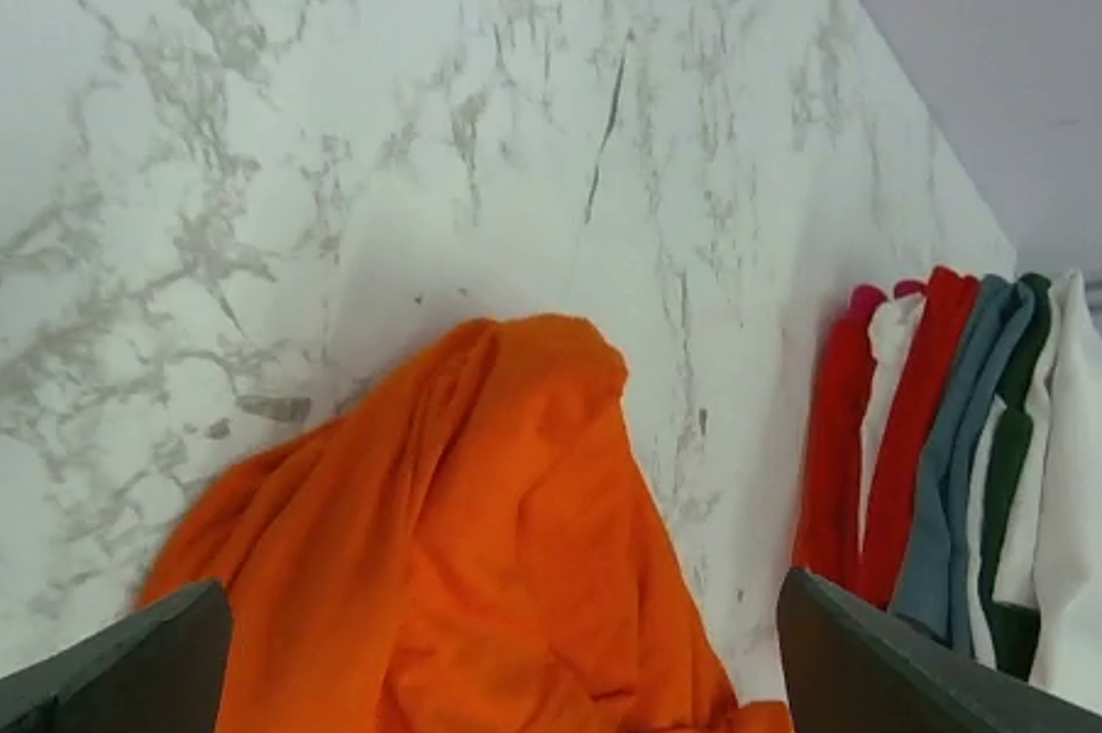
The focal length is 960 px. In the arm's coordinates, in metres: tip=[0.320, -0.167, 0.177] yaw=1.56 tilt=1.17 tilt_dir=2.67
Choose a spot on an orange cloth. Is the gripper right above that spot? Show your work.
Orange cloth: at (482, 717)
Going straight down, the gripper lands at: (81, 594)
Gap right in the picture ≈ 0.126 m
Gap up in the picture ≈ -0.044 m
Picture right, in the arm's axes = (cos(yaw), sin(yaw)) = (cos(1.56), sin(1.56)) = (0.011, 1.000)
Picture up, in the arm's axes = (-sin(yaw), cos(yaw)) = (-1.000, 0.011)
Move = gap right * picture right + gap up * picture up = 0.126 * (0.011, 1.000) + (-0.044) * (-1.000, 0.011) = (0.045, 0.126) m
New position = tip + move = (0.320, -0.167) + (0.045, 0.126) = (0.365, -0.041) m
Distance to move = sqrt(0.045^2 + 0.126^2) = 0.134 m
Lined up (within 0.02 m)? 0.134 >= 0.02, so no
